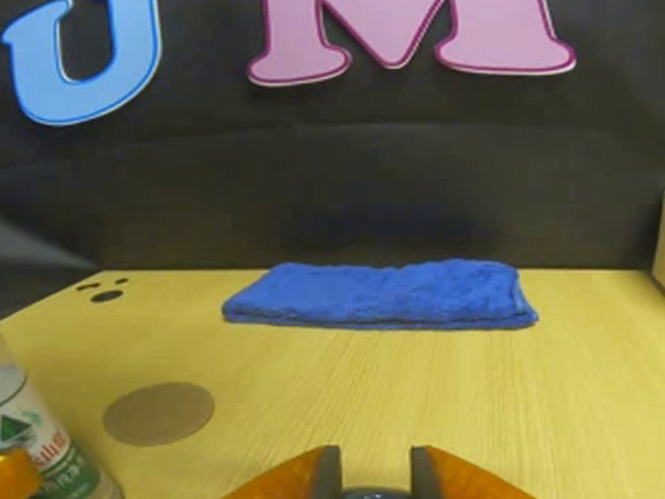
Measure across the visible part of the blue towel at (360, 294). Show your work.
Actual size ≈ 37.6 cm
Endpoints: (237, 294), (522, 294)
Apparent size = 522 - 237 = 285 px
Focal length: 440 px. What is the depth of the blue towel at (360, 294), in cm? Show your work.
Distance = focal length * actual size / apparent size = 440 * 37.6 / 285 = 58.0 cm
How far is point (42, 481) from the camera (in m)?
0.181
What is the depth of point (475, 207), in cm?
60.8
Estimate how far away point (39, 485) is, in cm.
17.7
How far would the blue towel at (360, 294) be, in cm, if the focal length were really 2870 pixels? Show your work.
Distance = focal length * actual size / apparent size = 2870 * 37.6 / 285 = 378.6 cm
